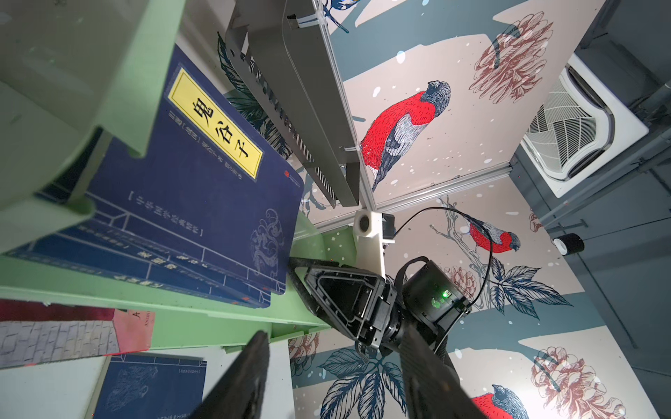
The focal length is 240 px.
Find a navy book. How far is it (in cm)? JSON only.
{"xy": [152, 387], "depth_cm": 37.0}
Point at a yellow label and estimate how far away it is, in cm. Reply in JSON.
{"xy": [187, 95], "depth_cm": 16.2}
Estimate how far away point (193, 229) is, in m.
0.15
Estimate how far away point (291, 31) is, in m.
0.32
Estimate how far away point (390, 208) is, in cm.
96.8
